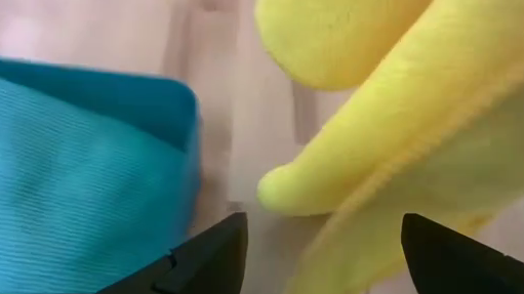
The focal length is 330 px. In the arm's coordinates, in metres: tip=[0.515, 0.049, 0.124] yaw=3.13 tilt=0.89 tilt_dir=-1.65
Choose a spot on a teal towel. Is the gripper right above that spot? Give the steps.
Teal towel: at (73, 176)
Going straight down, the gripper lands at: (301, 286)
Gap right in the image ≈ -0.115 m
Gap up in the image ≈ 0.039 m
Image right, in the arm's axes = (cos(yaw), sin(yaw)) = (cos(3.13), sin(3.13)) = (-1.000, 0.012)
Image up, in the arm's axes = (-sin(yaw), cos(yaw)) = (-0.012, -1.000)
Move = gap right × image right + gap up × image up = -0.115 × (-1.000, 0.012) + 0.039 × (-0.012, -1.000) = (0.115, -0.040) m
New position = tip + move = (0.515, 0.049) + (0.115, -0.040) = (0.630, 0.009) m
Distance to move = √(0.115² + (-0.040)²) = 0.122 m
Lined up (within 0.02 m)? 0.122 ≥ 0.02, so no
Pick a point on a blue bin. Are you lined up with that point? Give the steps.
Blue bin: at (151, 102)
Going straight down, the gripper lands at: (301, 286)
Gap right in the image ≈ -0.085 m
Gap up in the image ≈ 0.081 m
Image right, in the arm's axes = (cos(yaw), sin(yaw)) = (cos(3.13), sin(3.13)) = (-1.000, 0.012)
Image up, in the arm's axes = (-sin(yaw), cos(yaw)) = (-0.012, -1.000)
Move = gap right × image right + gap up × image up = -0.085 × (-1.000, 0.012) + 0.081 × (-0.012, -1.000) = (0.084, -0.082) m
New position = tip + move = (0.515, 0.049) + (0.084, -0.082) = (0.599, -0.033) m
Distance to move = √(0.084² + (-0.082)²) = 0.117 m
Lined up (within 0.02 m)? 0.117 ≥ 0.02, so no
